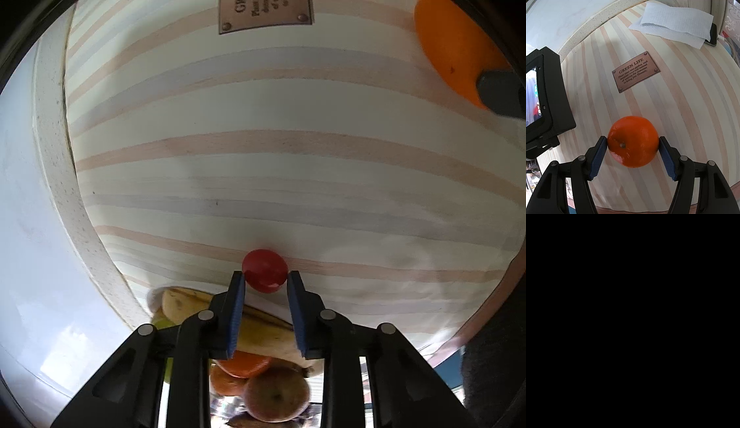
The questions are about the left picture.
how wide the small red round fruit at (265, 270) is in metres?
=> 0.030 m
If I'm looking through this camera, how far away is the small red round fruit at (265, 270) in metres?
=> 0.120 m
